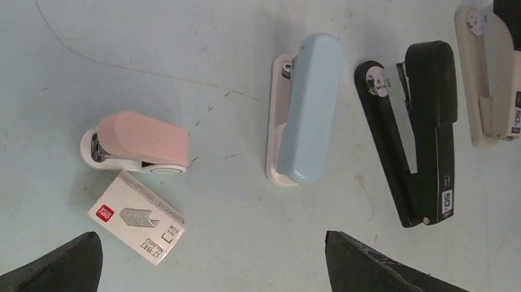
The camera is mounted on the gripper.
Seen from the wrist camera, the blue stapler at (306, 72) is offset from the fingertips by 6.3 centimeters right.
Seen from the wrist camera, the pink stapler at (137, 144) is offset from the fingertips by 4.1 centimeters left.
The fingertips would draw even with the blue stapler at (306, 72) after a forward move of 15.0 centimeters.
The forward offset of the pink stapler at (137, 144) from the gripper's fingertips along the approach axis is 7.3 centimeters.
